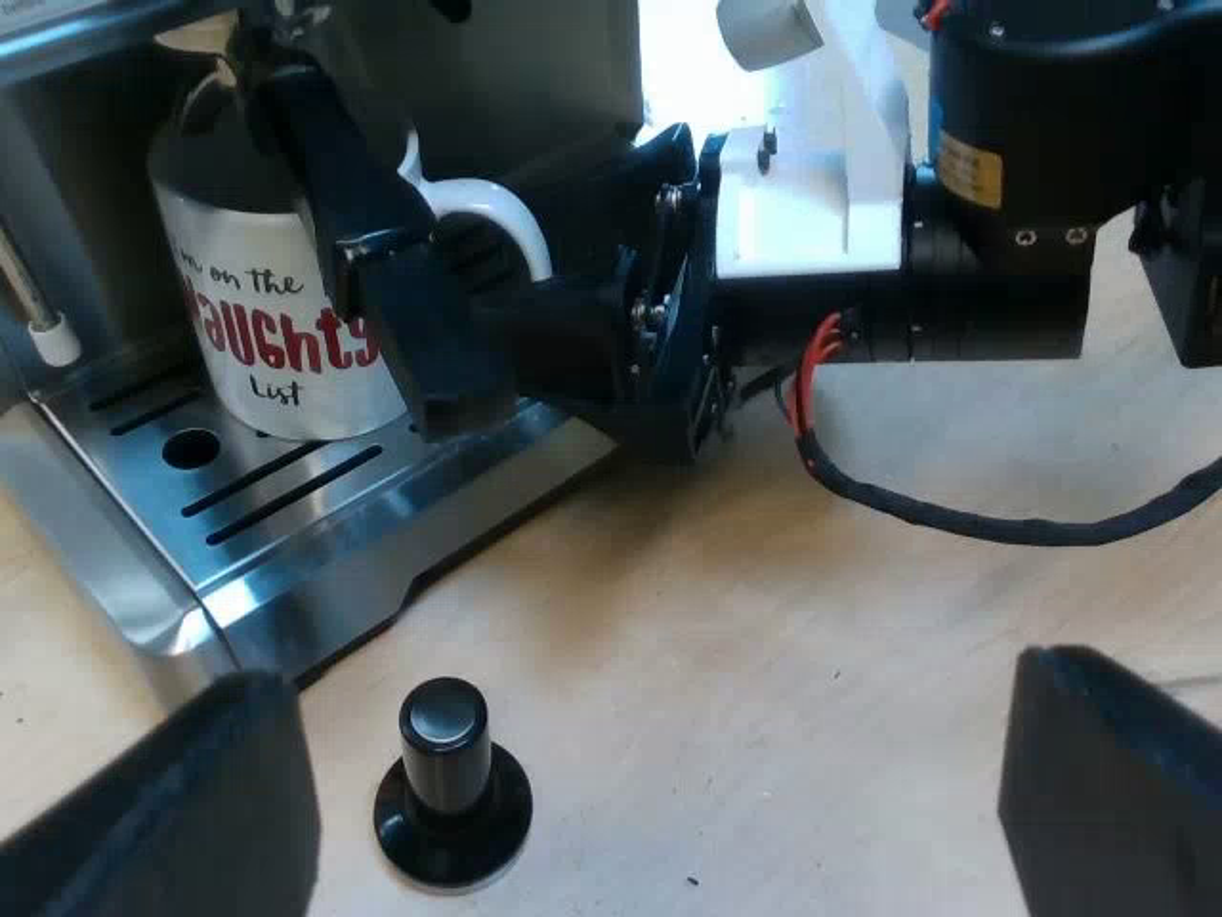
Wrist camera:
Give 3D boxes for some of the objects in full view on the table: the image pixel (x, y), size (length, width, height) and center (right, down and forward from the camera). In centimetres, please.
1. black coffee tamper: [453, 812], [4.8, 3.7, 6.8], [-4.7, 9.7, 34.2] cm

